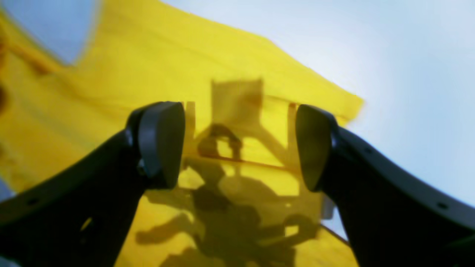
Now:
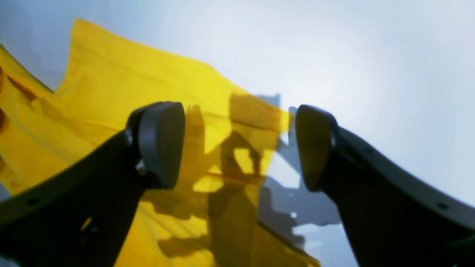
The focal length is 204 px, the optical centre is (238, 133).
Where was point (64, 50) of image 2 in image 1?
[85, 16]
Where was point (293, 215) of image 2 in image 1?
hidden
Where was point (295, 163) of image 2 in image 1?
hidden
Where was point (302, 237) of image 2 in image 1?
hidden
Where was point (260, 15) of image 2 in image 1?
out of view
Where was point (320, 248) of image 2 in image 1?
hidden
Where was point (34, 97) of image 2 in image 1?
[47, 72]
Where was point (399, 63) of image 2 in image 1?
out of view
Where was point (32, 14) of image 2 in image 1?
out of view
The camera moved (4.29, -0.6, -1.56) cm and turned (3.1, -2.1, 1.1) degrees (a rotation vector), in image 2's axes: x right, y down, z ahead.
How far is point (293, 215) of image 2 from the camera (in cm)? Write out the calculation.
Match in image 1: hidden, so can't triangulate
Estimated depth ~ 15.6 cm
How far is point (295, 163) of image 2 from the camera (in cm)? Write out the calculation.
Match in image 1: hidden, so can't triangulate
Estimated depth ~ 15.0 cm
